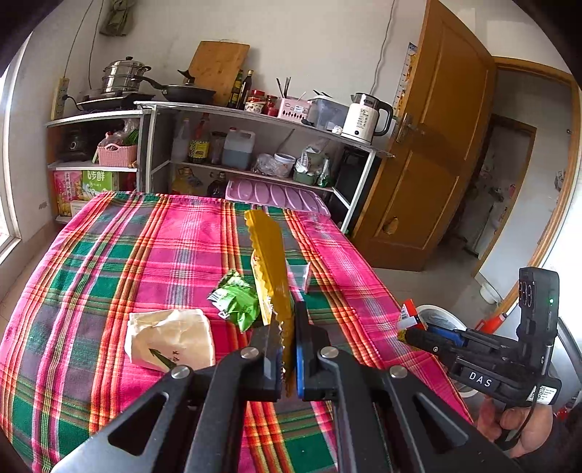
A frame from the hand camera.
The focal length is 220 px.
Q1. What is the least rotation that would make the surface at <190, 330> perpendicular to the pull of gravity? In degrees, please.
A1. 13 deg

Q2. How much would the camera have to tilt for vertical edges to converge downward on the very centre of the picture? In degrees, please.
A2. 62 deg

